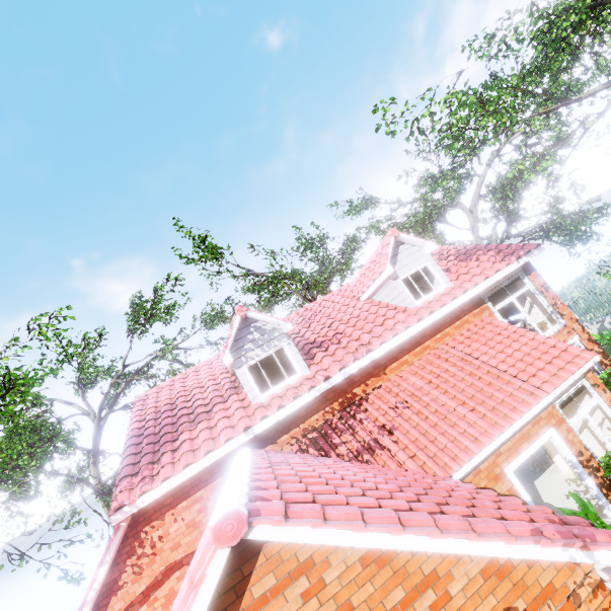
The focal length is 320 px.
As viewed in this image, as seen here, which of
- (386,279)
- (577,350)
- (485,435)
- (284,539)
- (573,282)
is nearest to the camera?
(284,539)

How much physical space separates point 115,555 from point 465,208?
23539 mm

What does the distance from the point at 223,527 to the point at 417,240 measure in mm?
10720

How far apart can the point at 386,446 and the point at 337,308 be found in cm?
647

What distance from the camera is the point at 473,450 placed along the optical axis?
743 centimetres

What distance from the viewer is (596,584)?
356 cm

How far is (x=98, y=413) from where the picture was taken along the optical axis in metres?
19.2

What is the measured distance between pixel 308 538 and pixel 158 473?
669 centimetres

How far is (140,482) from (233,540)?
21.5 ft

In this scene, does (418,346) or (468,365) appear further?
(418,346)

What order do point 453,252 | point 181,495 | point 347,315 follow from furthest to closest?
point 453,252, point 347,315, point 181,495

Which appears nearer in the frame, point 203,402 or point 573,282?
point 203,402

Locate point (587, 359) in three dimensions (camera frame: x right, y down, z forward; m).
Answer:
(7.36, 1.40, 8.66)

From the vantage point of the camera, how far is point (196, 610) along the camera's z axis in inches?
108

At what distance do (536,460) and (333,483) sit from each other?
10.3m

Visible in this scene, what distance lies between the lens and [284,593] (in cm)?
311

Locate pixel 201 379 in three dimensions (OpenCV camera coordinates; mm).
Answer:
(-4025, 2840, 12465)

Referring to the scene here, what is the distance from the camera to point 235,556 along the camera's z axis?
3.14 meters

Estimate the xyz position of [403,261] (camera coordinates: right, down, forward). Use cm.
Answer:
(348, -155, 1154)

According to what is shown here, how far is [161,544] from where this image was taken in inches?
312

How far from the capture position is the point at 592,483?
25.8 feet

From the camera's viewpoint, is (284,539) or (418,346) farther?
(418,346)

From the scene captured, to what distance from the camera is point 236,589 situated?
3.06 metres
